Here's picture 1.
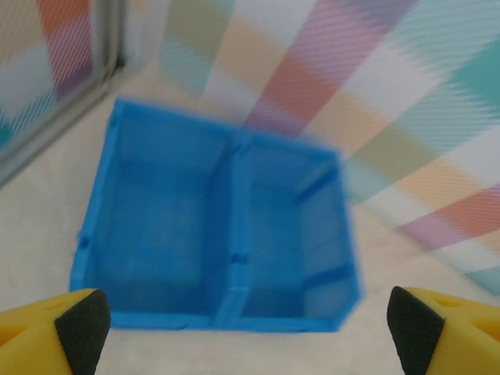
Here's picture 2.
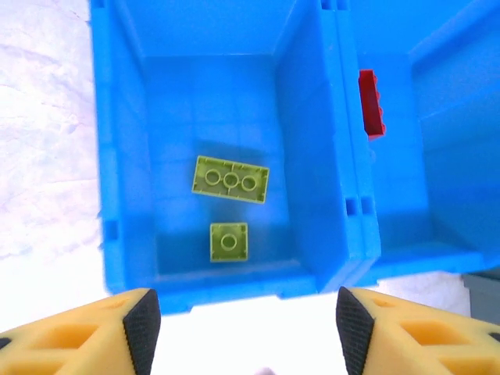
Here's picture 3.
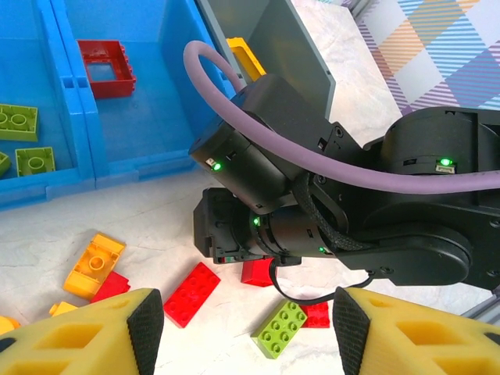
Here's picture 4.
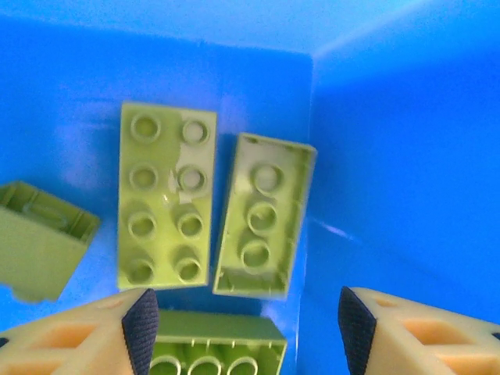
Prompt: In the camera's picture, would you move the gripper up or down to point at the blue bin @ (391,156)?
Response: Up.

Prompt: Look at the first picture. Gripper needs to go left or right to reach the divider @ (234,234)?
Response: Left.

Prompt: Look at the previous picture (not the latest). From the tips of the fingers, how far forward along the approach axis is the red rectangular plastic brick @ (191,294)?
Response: Around 17.3 centimeters.

